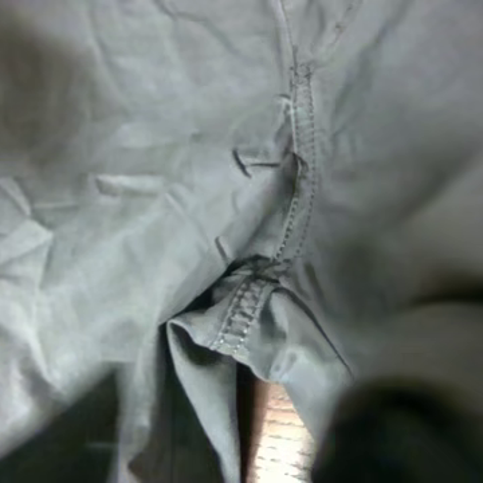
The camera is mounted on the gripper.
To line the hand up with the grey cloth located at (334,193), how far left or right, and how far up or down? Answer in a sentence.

To aim the arm at the grey cloth located at (334,193), jog it 3.7 cm to the right and 1.2 cm up.

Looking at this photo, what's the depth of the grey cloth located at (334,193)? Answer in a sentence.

In this image, the depth of the grey cloth located at (334,193) is roughly 18.6 cm.

